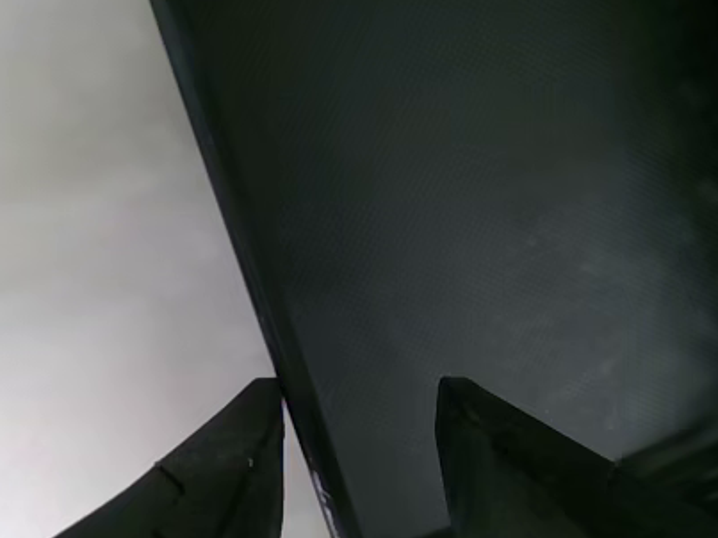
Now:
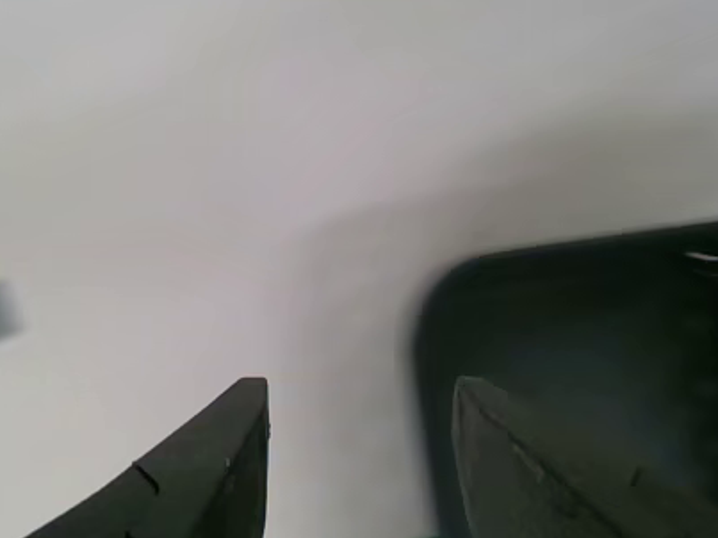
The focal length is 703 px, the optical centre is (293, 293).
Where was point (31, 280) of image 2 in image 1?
out of view
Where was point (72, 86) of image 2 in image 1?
out of view
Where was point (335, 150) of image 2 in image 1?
out of view
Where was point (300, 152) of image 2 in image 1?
out of view
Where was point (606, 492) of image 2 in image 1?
on the gripper
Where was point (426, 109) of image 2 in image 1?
out of view
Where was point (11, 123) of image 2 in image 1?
out of view
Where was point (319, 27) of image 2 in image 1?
out of view
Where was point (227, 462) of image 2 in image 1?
on the gripper
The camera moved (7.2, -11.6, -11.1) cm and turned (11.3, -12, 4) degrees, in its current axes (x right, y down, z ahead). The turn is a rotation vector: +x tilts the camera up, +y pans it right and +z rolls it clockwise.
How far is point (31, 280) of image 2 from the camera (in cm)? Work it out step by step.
Match in image 1: out of view, so can't triangulate
Estimated depth ≈ 27.6 cm
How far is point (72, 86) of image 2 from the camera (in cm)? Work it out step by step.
Match in image 1: out of view, so can't triangulate
Estimated depth ≈ 28.1 cm
